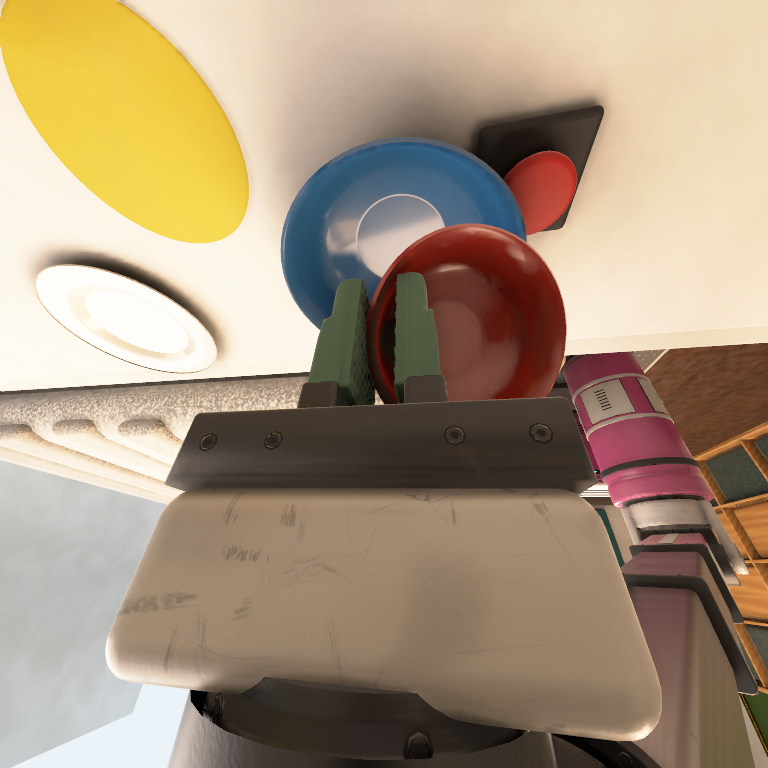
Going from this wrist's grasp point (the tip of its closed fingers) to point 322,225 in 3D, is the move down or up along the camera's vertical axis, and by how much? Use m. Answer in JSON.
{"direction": "up", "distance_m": 0.074}

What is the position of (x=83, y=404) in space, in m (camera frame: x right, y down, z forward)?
(-0.840, 0.057, 0.796)

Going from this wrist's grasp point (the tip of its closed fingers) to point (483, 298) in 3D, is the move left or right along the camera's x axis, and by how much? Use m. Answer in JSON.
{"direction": "right", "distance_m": 0.049}

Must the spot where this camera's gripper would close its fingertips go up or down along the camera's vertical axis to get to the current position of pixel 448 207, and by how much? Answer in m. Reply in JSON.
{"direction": "up", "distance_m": 0.083}

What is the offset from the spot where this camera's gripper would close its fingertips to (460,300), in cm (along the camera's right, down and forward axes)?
(3.7, -1.0, 1.6)

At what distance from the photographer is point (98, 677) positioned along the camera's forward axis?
352.0 centimetres

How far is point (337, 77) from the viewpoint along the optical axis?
5.76 inches

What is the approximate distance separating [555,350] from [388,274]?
85mm

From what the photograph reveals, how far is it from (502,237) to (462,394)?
0.241ft

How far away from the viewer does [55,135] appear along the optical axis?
17.0cm

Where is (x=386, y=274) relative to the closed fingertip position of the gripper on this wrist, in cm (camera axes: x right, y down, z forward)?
(0.0, -0.9, -2.0)

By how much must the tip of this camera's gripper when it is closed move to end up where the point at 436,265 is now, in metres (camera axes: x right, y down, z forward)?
(0.023, -0.022, 0.004)

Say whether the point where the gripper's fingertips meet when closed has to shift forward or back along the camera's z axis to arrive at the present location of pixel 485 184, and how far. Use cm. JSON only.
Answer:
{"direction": "forward", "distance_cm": 2.5}

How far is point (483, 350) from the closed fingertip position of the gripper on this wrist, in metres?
0.058

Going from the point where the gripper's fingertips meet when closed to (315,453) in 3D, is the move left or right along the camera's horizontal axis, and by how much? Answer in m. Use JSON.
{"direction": "left", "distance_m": 0.017}

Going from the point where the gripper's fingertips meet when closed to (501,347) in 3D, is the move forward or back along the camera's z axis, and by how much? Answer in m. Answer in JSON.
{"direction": "forward", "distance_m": 0.022}

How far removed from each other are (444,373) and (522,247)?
0.065 metres

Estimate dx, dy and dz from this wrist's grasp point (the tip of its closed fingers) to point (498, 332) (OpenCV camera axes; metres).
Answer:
(0.058, 0.006, 0.021)

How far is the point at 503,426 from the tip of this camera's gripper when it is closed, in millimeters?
81

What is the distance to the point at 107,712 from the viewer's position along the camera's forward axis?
359.4 cm
